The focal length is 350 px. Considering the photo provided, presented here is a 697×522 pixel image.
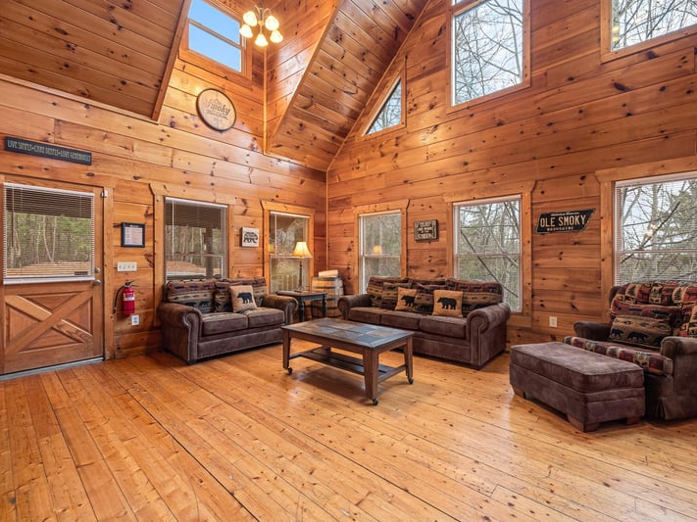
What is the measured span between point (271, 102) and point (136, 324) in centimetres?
370

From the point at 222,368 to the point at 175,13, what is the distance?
3717 millimetres

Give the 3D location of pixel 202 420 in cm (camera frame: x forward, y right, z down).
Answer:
(247, -105, 115)

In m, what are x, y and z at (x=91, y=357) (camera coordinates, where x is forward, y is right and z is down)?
(3.81, -2.85, 1.08)

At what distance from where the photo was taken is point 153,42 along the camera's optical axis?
370 cm

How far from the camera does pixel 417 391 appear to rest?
3.04m

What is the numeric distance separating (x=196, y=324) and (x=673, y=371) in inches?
162

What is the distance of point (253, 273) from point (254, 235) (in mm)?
586

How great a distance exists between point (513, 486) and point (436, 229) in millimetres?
3538

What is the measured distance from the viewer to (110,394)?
295 cm

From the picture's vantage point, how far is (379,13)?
4.81 meters

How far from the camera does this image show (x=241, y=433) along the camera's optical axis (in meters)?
2.30

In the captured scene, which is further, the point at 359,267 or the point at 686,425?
the point at 359,267

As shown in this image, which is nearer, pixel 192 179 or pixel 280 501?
pixel 280 501

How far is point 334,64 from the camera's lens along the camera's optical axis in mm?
4940

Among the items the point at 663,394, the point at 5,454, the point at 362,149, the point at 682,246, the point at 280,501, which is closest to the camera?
the point at 280,501

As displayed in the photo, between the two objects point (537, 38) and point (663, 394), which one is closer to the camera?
point (663, 394)

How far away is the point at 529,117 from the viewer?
416 centimetres

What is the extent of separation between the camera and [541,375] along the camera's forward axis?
2653 millimetres

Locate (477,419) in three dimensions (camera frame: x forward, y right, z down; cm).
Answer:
(251, 93, 115)

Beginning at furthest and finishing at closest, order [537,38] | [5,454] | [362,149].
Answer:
[362,149], [537,38], [5,454]

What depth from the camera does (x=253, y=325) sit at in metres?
4.27

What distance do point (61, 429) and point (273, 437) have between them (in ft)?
4.85
